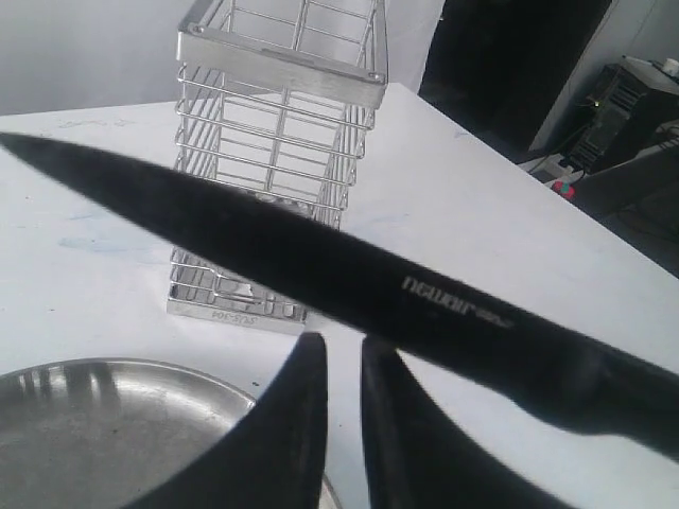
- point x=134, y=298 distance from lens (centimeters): 37.6
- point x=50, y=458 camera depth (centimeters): 27.5
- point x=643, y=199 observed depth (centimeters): 226.7
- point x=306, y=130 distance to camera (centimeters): 63.7
